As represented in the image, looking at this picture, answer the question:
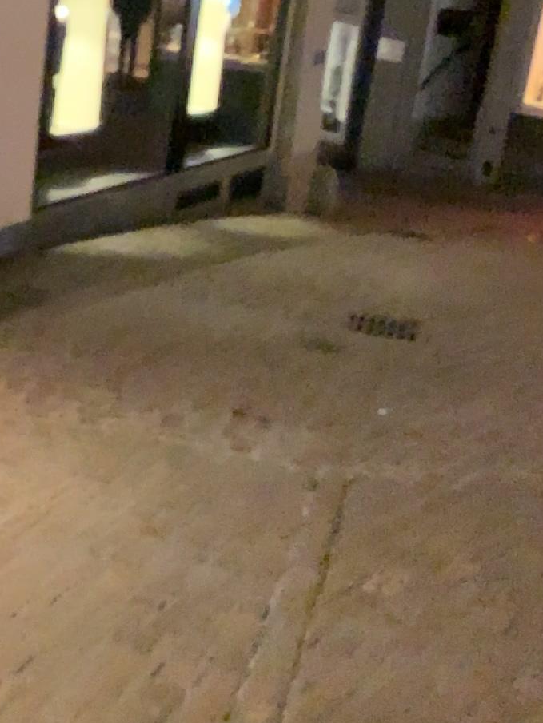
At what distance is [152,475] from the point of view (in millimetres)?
4045

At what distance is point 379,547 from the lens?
3.68m

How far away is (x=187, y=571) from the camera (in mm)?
3346

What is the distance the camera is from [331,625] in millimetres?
3126

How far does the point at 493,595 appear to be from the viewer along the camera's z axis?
340 cm

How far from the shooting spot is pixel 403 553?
12.0ft
